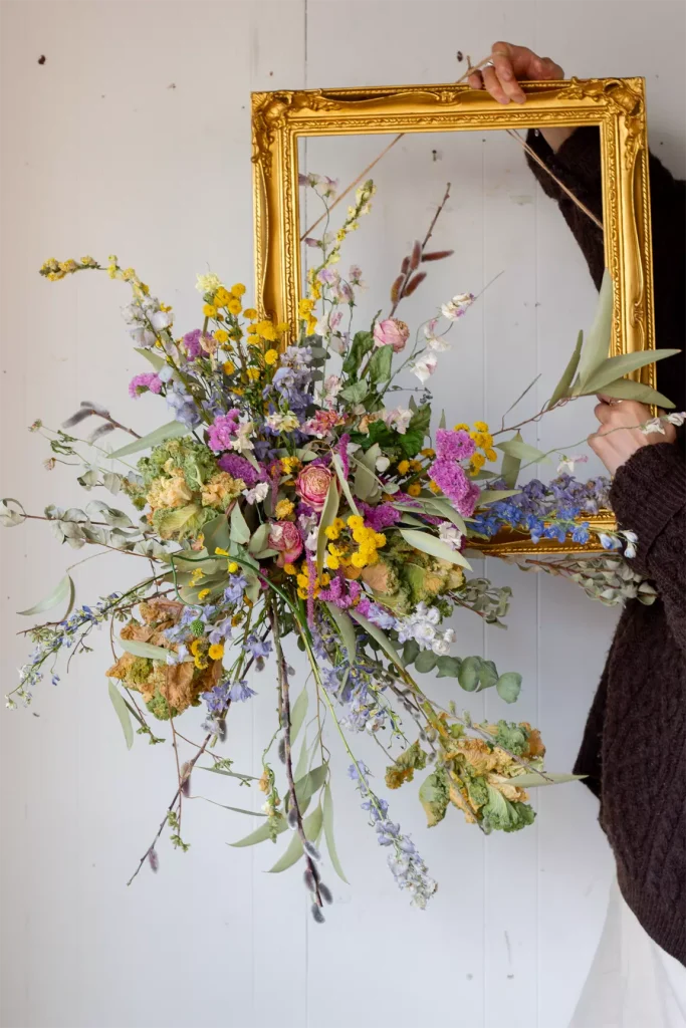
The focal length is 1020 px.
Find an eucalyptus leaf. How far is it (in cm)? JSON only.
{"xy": [599, 331], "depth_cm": 110.3}
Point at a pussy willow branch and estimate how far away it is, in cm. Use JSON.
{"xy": [288, 746], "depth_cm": 108.8}
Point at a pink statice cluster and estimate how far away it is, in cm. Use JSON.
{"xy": [455, 470], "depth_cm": 105.2}
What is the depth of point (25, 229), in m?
1.479
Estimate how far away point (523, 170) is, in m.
1.415
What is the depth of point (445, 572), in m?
1.104
